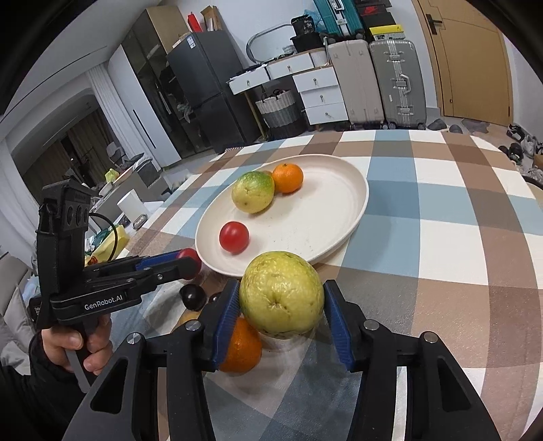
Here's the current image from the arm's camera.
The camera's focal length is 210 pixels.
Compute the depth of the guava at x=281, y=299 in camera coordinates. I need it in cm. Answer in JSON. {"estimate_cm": 8.8}
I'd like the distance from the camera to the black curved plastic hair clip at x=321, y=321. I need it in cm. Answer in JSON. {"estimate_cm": null}
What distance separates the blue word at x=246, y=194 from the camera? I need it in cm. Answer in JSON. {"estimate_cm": null}
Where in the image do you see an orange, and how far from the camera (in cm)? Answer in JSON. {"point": [243, 349], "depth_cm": 10.5}
